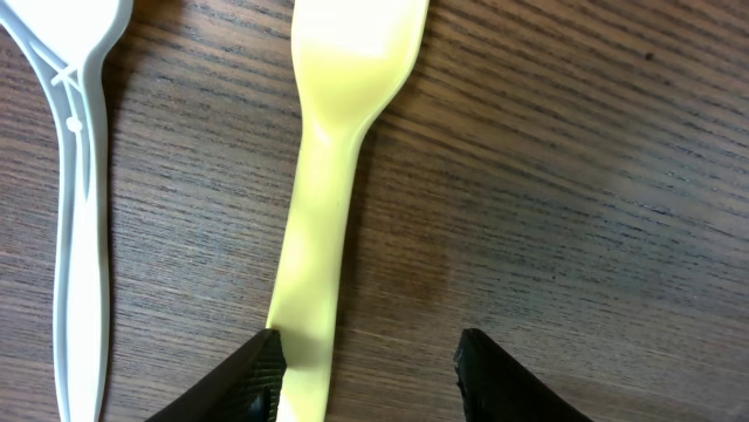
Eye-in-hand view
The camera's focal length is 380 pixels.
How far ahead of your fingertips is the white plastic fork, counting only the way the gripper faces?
0.5 centimetres.
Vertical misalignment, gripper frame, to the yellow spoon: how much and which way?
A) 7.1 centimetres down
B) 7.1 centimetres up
B
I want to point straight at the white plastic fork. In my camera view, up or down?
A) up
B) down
A
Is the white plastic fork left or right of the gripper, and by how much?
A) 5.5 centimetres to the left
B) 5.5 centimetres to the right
A
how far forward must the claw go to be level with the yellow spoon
1.2 centimetres.
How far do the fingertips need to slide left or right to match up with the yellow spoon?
0.3 centimetres to the left.
